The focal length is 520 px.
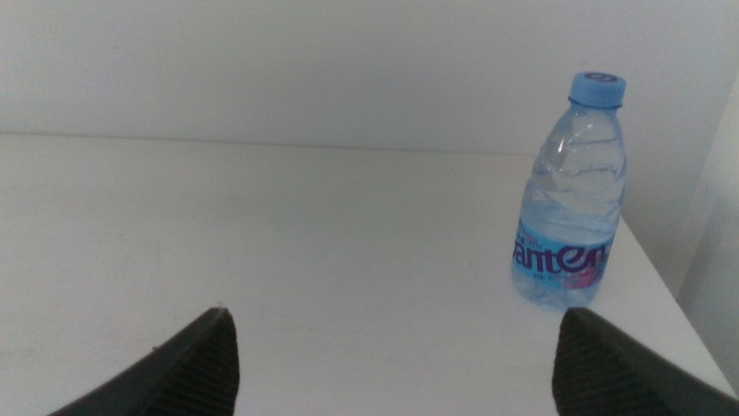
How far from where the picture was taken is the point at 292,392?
0.31 metres

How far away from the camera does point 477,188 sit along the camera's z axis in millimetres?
556

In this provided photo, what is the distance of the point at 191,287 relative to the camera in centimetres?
39.6

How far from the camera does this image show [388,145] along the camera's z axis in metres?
0.64

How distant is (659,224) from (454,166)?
0.975 ft

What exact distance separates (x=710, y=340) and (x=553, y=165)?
42.5 cm

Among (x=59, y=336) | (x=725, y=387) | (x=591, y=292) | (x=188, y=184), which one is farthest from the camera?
(x=188, y=184)

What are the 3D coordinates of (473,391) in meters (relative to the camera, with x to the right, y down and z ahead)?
(0.067, 0.109, 0.315)

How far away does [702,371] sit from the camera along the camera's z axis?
1.089ft

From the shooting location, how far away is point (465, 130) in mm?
629

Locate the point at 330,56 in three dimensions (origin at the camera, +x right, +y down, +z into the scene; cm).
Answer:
(-3.5, -17.5, 59.2)

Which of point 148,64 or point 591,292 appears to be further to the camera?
point 148,64

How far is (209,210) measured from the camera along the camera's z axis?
0.50m

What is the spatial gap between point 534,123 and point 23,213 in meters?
0.55

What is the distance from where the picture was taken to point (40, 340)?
0.34 m

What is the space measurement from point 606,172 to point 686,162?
37.7 centimetres

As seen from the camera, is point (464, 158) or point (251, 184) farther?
point (464, 158)

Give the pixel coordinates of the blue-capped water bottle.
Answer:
(573, 198)
